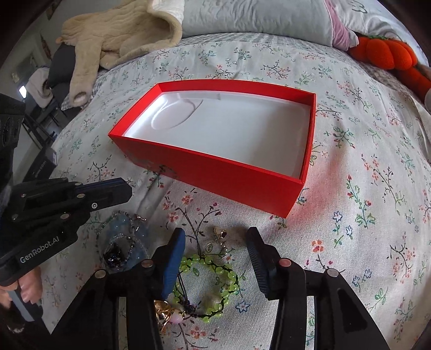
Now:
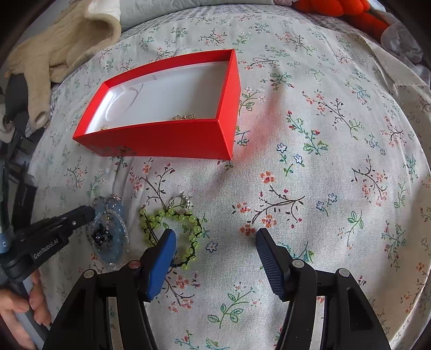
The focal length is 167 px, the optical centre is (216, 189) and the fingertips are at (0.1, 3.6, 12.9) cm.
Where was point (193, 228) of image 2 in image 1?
[228, 284]
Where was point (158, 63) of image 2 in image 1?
[224, 82]
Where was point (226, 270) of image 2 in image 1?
[250, 332]
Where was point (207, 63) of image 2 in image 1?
[283, 100]
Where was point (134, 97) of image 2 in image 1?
[190, 112]
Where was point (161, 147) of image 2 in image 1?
[213, 183]
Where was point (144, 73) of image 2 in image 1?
[207, 88]
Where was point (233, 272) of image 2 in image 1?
[258, 335]
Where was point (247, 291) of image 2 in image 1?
out of view
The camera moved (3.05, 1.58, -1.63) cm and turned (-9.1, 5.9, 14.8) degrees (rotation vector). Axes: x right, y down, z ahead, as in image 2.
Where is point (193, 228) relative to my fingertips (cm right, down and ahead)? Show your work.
In image 1: (228, 284)
Lens distortion: too large to triangulate
Estimated depth ≈ 13.3 cm
Right of the camera = (x − centre x) × depth / focal length = (193 − 216) × 13.3 / 167 = -1.8 cm
Down from the camera = (y − centre y) × depth / focal length = (228 − 189) × 13.3 / 167 = 3.1 cm
Offset = (right, down, depth) − fingertips = (-1.8, 3.1, 13.3) − (0.1, 3.6, 12.9) = (-1.9, -0.5, 0.4) cm
If I closed now, would that point be between the fingertips? yes
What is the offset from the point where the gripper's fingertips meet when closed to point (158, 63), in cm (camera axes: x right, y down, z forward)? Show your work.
In image 1: (224, 82)
Lens distortion: too large to triangulate
Estimated depth ≈ 13.1 cm
Right of the camera ≈ -6.1 cm
Down from the camera ≈ -13.4 cm
Offset = (right, down, depth) − fingertips = (-6.1, -13.4, 13.1) − (0.1, 3.6, 12.9) = (-6.2, -17.0, 0.2) cm
If I closed now, would that point be between the fingertips? no
